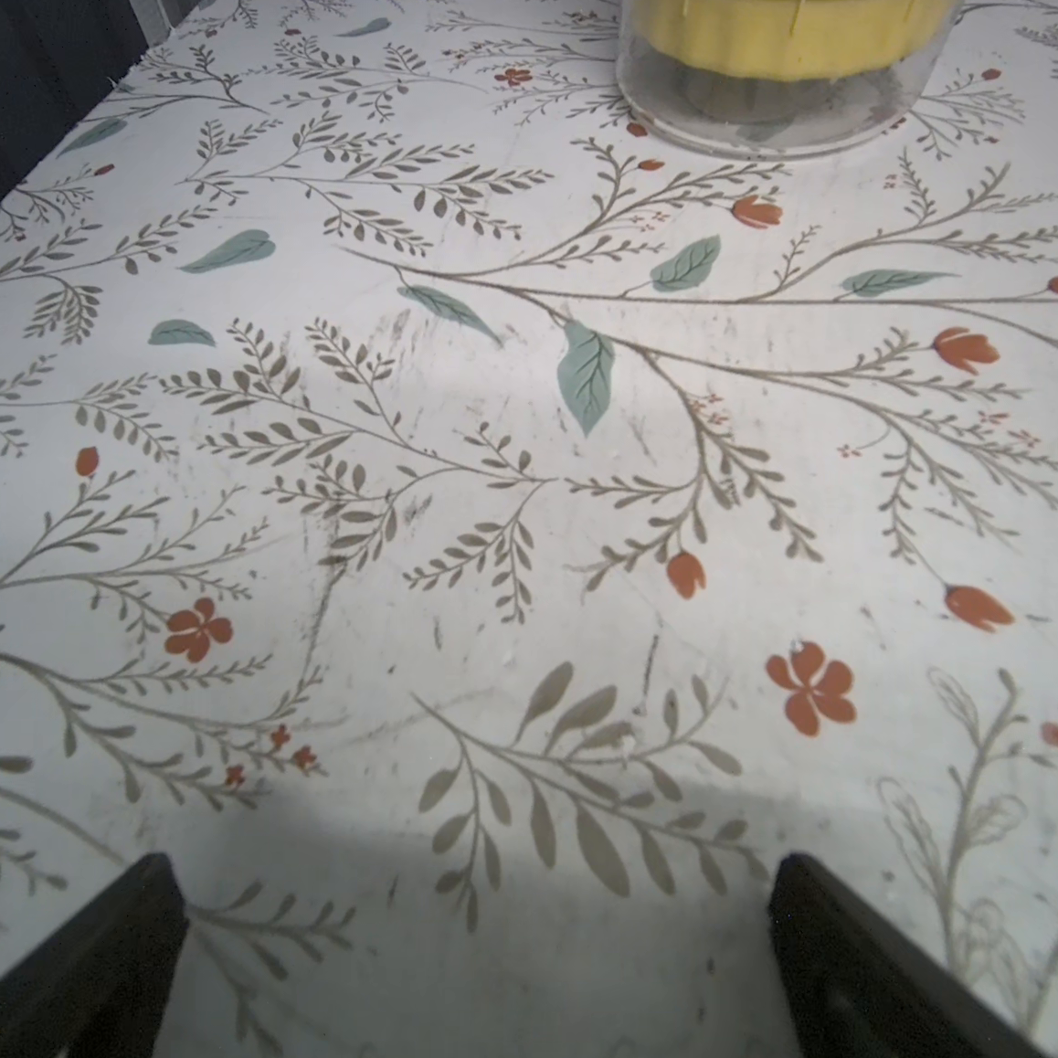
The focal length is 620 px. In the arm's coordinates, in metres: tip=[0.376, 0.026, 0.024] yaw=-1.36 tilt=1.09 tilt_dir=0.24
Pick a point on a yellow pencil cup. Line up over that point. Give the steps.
Yellow pencil cup: at (774, 46)
Going straight down, the gripper lands at: (477, 894)
Error right in the picture ~ 0.092 m
Error up in the picture ~ 0.202 m
Picture right, in the arm's axes = (cos(yaw), sin(yaw)) = (cos(-1.36), sin(-1.36)) = (0.209, -0.978)
Picture up, in the arm's axes = (-sin(yaw), cos(yaw)) = (0.978, 0.209)
Move = error right * picture right + error up * picture up = 0.092 * (0.209, -0.978) + 0.202 * (0.978, 0.209) = (0.217, -0.048) m
New position = tip + move = (0.376, 0.026) + (0.217, -0.048) = (0.593, -0.022) m
Distance to move = sqrt(0.217**2 + (-0.048)**2) = 0.222 m
Already lined up (within 0.02 m)? 0.222 >= 0.02, so no
